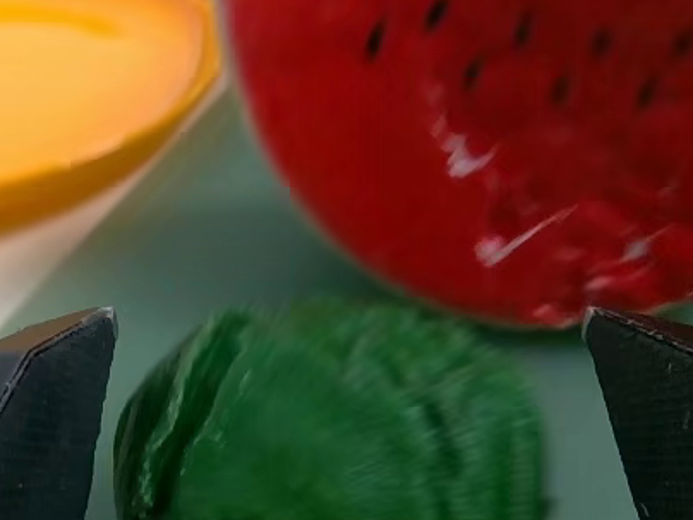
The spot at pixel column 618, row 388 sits 9.7 cm from the camera.
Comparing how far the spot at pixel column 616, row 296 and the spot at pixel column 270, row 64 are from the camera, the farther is the spot at pixel column 616, row 296.
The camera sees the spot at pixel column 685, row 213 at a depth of 15.3 cm.
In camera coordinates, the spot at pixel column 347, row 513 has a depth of 7.7 cm.
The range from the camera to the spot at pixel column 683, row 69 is 14.5 cm.
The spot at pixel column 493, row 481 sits 8.1 cm from the camera.
